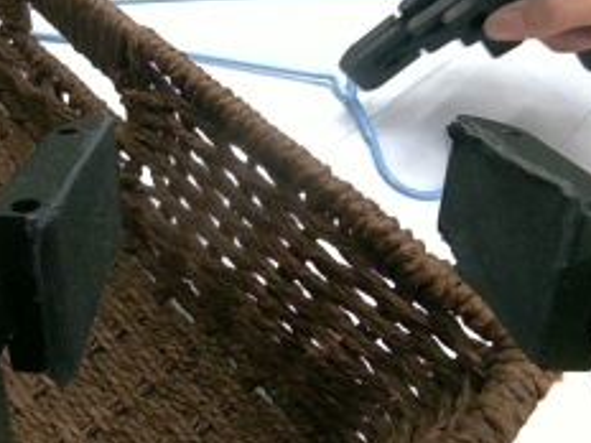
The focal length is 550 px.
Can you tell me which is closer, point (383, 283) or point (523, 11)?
point (383, 283)

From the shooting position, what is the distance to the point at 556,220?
3.31 inches

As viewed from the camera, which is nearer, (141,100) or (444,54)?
(141,100)

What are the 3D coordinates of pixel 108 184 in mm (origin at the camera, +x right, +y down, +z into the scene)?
(-36, -7, 102)

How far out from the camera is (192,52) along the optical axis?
344mm

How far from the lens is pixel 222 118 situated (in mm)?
159

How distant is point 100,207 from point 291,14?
32.7 centimetres

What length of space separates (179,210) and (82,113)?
66 millimetres

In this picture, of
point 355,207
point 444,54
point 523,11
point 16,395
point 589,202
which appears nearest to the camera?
point 589,202

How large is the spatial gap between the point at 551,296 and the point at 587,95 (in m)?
0.361

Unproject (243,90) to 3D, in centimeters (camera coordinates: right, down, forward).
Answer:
(-3.2, -7.9, 33.1)

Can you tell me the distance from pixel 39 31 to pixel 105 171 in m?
0.279

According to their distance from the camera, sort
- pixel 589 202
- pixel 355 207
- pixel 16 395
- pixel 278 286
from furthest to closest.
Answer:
pixel 16 395
pixel 278 286
pixel 355 207
pixel 589 202

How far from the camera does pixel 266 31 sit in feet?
1.218

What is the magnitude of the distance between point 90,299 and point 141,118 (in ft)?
0.361

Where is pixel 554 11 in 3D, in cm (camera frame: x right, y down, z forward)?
(11.7, -9.6, 25.9)

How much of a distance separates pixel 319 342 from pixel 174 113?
88 millimetres

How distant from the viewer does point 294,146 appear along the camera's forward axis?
149mm

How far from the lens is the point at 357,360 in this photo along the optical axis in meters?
0.167

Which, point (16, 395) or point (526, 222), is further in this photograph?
point (16, 395)

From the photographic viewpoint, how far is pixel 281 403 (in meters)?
0.220

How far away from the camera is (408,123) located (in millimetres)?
342

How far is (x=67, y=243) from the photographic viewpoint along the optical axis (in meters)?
0.080
